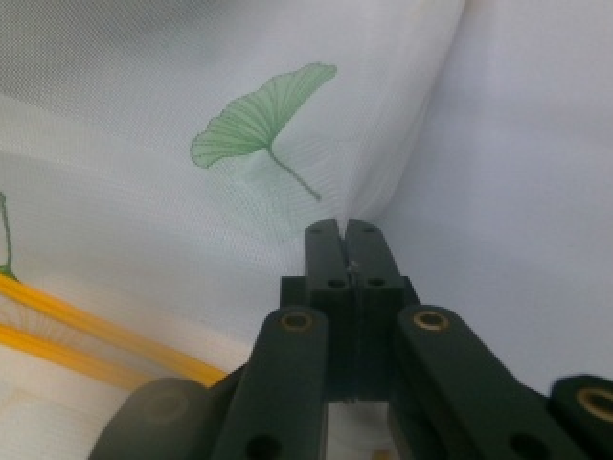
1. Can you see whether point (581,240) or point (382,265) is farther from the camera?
It's point (581,240).
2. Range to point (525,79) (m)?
Roughly 0.161 m from the viewpoint.
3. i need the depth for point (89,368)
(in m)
0.133 m.
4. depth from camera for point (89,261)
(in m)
I'd estimate 0.143 m.
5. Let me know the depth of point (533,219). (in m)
I'd estimate 0.152 m.
